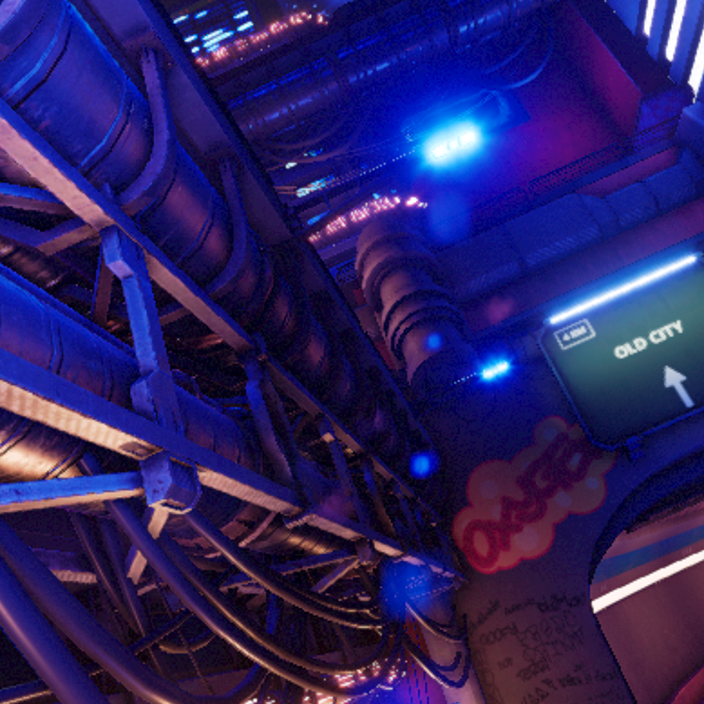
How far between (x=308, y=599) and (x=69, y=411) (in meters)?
4.00

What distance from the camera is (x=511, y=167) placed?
40108 millimetres

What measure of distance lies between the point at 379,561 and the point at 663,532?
39.3 meters

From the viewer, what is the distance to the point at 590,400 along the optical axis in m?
20.9

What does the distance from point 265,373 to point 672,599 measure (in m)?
46.5

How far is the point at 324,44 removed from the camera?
135ft

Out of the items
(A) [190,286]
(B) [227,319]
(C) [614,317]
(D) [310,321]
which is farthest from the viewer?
(C) [614,317]

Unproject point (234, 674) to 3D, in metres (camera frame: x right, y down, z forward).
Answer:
(-2.31, 6.49, 11.58)

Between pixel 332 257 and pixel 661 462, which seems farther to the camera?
pixel 332 257

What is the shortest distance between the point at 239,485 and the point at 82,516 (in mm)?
1857

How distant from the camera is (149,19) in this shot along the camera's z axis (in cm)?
623

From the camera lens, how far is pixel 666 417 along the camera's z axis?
778 inches

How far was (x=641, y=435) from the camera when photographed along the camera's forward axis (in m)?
19.7

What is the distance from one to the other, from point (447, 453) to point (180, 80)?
18.0 metres

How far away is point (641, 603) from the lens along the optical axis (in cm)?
3823

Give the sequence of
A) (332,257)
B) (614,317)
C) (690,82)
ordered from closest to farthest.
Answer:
(614,317) < (690,82) < (332,257)

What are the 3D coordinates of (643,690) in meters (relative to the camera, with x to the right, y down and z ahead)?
(17.31, 20.16, 31.05)

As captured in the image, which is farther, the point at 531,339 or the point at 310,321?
the point at 531,339

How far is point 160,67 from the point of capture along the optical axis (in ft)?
20.7

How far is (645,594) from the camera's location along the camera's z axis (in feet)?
129

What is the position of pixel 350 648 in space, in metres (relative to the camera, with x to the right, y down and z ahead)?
(0.00, 5.92, 11.21)

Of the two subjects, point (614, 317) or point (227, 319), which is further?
point (614, 317)

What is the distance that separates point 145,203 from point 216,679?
9.24 metres
